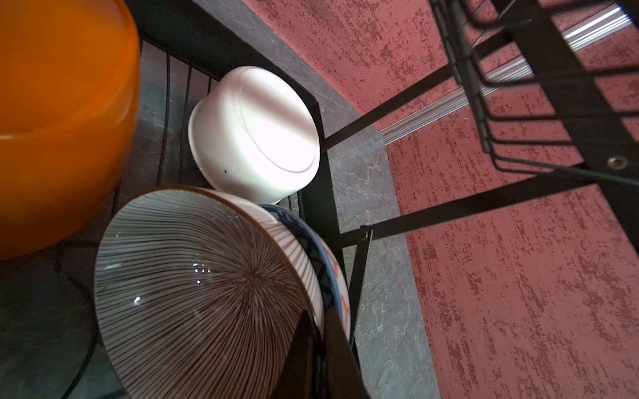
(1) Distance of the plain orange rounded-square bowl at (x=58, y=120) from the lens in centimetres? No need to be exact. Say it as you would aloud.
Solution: Six centimetres
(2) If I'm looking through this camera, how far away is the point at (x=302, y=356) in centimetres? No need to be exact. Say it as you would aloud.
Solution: Seven centimetres
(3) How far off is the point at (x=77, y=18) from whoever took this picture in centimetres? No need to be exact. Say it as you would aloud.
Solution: Seven centimetres
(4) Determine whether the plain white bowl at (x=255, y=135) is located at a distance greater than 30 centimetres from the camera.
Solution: No
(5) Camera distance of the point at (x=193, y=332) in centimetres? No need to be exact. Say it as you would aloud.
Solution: Thirteen centimetres
